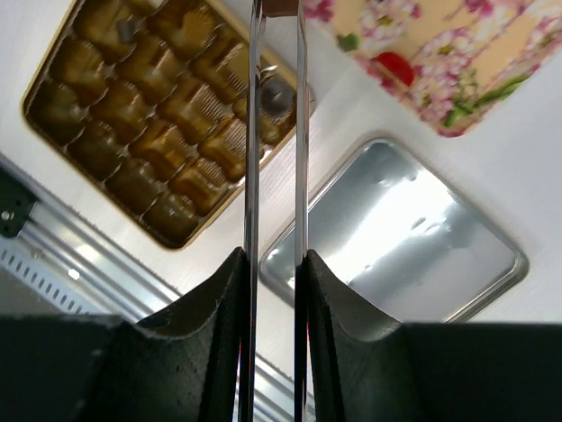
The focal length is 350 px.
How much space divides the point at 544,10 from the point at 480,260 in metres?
0.197

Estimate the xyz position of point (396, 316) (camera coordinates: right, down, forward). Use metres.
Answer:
(0.115, 0.105, 0.349)

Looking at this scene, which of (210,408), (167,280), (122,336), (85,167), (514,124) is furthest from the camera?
(167,280)

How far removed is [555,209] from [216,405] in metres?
0.326

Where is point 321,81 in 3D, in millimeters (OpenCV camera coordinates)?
(33, -107, 291)

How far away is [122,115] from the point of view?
0.976ft

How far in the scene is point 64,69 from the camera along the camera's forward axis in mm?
283

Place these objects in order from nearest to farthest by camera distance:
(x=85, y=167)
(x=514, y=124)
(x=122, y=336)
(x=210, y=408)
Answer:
(x=122, y=336)
(x=210, y=408)
(x=514, y=124)
(x=85, y=167)

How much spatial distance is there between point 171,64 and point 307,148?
13.0cm

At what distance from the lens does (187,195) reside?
30.1 centimetres

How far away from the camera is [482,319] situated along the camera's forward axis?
1.090 feet

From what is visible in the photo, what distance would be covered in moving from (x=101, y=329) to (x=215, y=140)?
0.917 feet

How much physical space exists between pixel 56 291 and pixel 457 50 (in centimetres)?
48.6

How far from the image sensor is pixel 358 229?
32.6 centimetres

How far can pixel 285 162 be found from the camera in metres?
0.319

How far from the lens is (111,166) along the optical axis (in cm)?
30.2

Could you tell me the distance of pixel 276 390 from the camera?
16.16 inches

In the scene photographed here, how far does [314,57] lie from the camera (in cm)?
28.5

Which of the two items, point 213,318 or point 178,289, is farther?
point 178,289

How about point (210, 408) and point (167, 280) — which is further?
point (167, 280)

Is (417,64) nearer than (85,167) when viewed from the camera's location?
Yes

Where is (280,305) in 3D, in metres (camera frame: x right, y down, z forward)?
(0.000, 0.099, 0.370)
